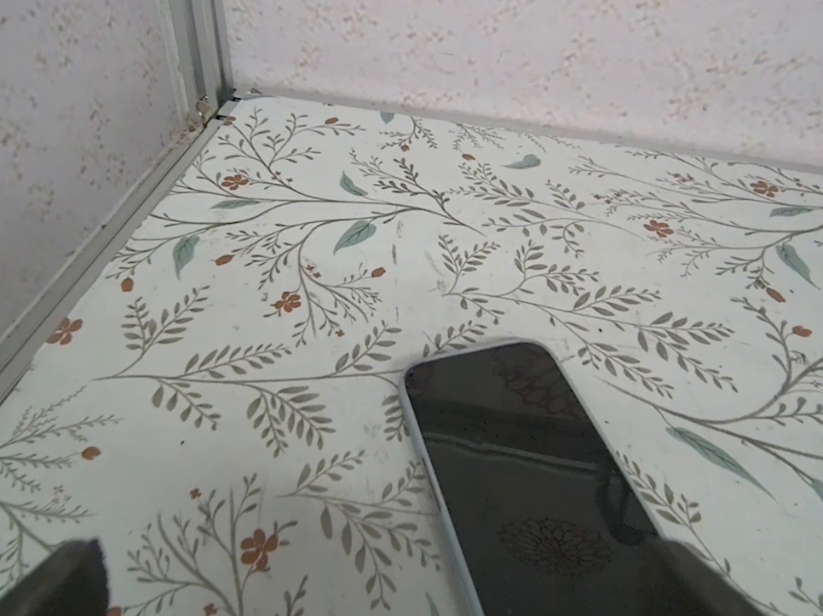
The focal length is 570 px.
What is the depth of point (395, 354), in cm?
26.2
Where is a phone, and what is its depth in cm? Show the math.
Position in the image: (547, 521)
Opposite edges: (471, 584), (651, 526)
Span in the image = √((651 − 471)² + (584 − 526)²) = 189 px
True span ≈ 6.6 cm
Depth = focal length × true span ÷ span in the image = 570 × 6.6 ÷ 189 = 19.9 cm
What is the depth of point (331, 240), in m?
0.317
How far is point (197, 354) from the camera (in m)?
0.262
